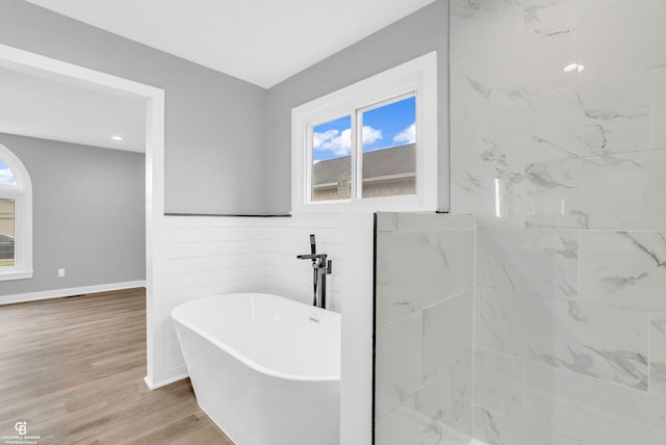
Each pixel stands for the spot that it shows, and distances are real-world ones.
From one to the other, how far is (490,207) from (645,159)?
561mm

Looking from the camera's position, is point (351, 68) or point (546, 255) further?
point (351, 68)

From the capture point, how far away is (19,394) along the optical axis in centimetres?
222

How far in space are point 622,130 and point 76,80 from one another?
2.99 m

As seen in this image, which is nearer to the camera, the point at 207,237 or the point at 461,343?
the point at 461,343

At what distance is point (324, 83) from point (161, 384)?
2.68 m

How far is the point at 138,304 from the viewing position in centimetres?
469

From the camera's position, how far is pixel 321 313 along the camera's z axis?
2.27 m

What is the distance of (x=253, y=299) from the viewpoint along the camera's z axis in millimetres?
2691

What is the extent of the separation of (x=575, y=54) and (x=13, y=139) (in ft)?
22.3

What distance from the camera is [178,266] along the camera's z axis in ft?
8.22

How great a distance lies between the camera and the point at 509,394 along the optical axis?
1.46 metres

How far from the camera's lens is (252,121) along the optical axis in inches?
119

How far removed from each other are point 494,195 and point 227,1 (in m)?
1.92

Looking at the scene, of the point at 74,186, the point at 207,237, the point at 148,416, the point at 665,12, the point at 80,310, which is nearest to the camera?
the point at 665,12

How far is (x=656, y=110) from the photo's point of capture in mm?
1130

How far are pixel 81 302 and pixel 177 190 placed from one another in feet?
12.1

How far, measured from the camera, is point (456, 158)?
1691 millimetres

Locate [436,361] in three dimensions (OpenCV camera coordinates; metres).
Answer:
(0.39, 0.52, 1.17)

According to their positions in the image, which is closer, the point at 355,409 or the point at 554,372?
the point at 355,409

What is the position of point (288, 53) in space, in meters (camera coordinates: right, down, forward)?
(-0.35, -1.34, 2.47)

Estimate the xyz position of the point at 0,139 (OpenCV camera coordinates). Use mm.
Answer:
(-4931, -1227, 4617)

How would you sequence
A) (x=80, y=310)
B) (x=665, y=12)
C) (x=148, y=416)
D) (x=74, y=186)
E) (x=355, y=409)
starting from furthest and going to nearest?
(x=74, y=186) → (x=80, y=310) → (x=148, y=416) → (x=665, y=12) → (x=355, y=409)
